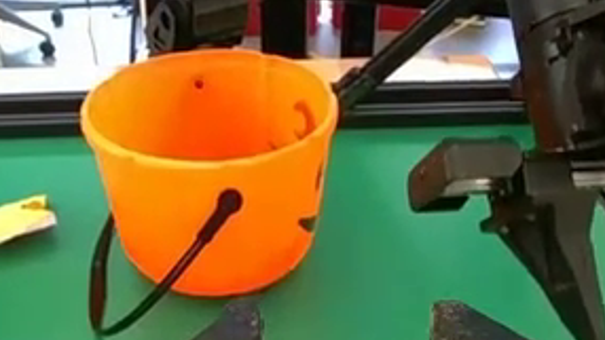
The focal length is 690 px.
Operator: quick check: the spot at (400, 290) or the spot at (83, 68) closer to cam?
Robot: The spot at (400, 290)
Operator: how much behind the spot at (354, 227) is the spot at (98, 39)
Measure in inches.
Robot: 99.0 in
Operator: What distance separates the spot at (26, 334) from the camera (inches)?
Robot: 18.5 in
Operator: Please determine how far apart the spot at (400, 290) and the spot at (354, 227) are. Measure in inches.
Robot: 3.3 in
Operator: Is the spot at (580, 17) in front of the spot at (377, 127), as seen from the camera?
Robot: Yes
